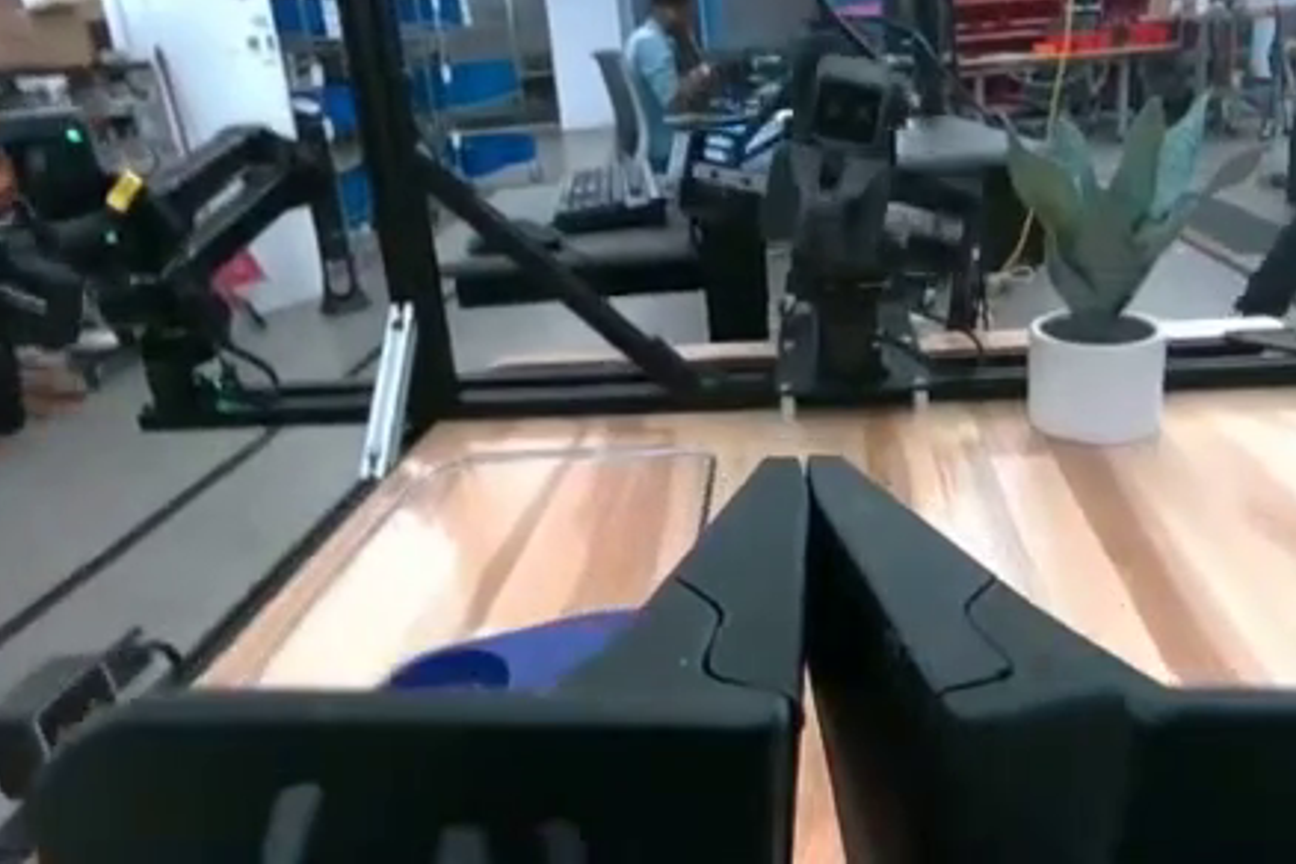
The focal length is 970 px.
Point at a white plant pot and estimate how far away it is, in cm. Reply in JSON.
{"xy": [1096, 380], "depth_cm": 69.2}
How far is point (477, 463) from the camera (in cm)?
76.5
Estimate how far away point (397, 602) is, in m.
0.58
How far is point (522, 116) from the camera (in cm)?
512.2
